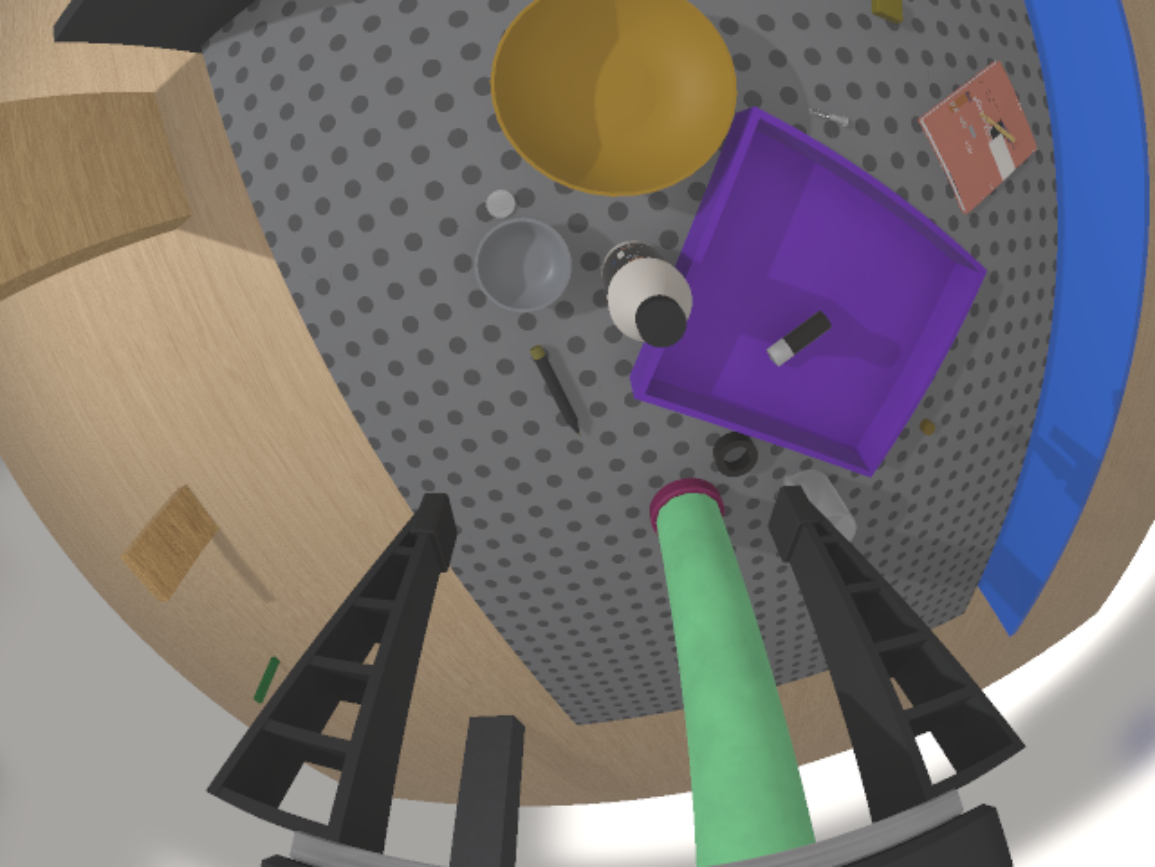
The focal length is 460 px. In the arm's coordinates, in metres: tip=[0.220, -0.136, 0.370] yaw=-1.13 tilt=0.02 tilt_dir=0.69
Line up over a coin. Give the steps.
Coin: pixel (500, 203)
Where the gripper would land: (591, 275)
Gap right in the image ~ -0.080 m
Gap up in the image ~ 0.070 m
Image right, in the arm's axes = (cos(yaw), sin(yaw)) = (cos(-1.13), sin(-1.13)) = (0.427, -0.904)
Image up, in the arm's axes = (-sin(yaw), cos(yaw)) = (0.904, 0.427)
Move = gap right * image right + gap up * image up = -0.080 * (0.427, -0.904) + 0.070 * (0.904, 0.427) = (0.029, 0.102) m
Goal = tip + move = (0.220, -0.136) + (0.029, 0.102) = (0.249, -0.034) m
Length of the move = sqrt(0.029**2 + 0.102**2) = 0.106 m
Already lined up (within 0.02 m)? 0.106 >= 0.02, so no
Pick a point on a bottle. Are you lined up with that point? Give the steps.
Bottle: pixel (641, 288)
Where the gripper would land: (591, 275)
Gap right in the image ~ 0.029 m
Gap up in the image ~ 0.019 m, after correcting for the viewing angle (in raw pixels, the point is below the landing spot)
Image right, in the arm's axes = (cos(yaw), sin(yaw)) = (cos(-1.13), sin(-1.13)) = (0.427, -0.904)
Image up, in the arm's axes = (-sin(yaw), cos(yaw)) = (0.904, 0.427)
Move = gap right * image right + gap up * image up = 0.029 * (0.427, -0.904) + 0.019 * (0.904, 0.427) = (0.030, -0.018) m
Goal = tip + move = (0.220, -0.136) + (0.030, -0.018) = (0.250, -0.154) m
Length of the move = sqrt(0.030**2 + (-0.018)**2) = 0.035 m
Lined up (within 0.02 m)? 0.035 >= 0.02, so no
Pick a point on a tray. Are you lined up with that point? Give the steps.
Tray: pixel (798, 268)
Where the gripper would land: (591, 275)
Gap right in the image ~ 0.200 m
Gap up in the image ~ 0.017 m
Image right, in the arm's axes = (cos(yaw), sin(yaw)) = (cos(-1.13), sin(-1.13)) = (0.427, -0.904)
Image up, in the arm's axes = (-sin(yaw), cos(yaw)) = (0.904, 0.427)
Move = gap right * image right + gap up * image up = 0.200 * (0.427, -0.904) + 0.017 * (0.904, 0.427) = (0.101, -0.174) m
Goal = tip + move = (0.220, -0.136) + (0.101, -0.174) = (0.321, -0.310) m
Length of the move = sqrt(0.101**2 + (-0.174)**2) = 0.201 m
Lined up (within 0.02 m)? 0.201 >= 0.02, so no
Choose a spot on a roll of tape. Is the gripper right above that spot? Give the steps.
Roll of tape: pixel (742, 461)
Where the gripper would land: (591, 275)
Gap right in the image ~ 0.172 m
Gap up in the image ~ -0.203 m
Image right, in the arm's axes = (cos(yaw), sin(yaw)) = (cos(-1.13), sin(-1.13)) = (0.427, -0.904)
Image up, in the arm's axes = (-sin(yaw), cos(yaw)) = (0.904, 0.427)
Move = gap right * image right + gap up * image up = 0.172 * (0.427, -0.904) + (-0.203) * (0.904, 0.427) = (-0.110, -0.242) m
Goal = tip + move = (0.220, -0.136) + (-0.110, -0.242) = (0.110, -0.378) m
Length of the move = sqrt((-0.110)**2 + (-0.242)**2) = 0.266 m
Lined up (within 0.02 m)? 0.266 >= 0.02, so no
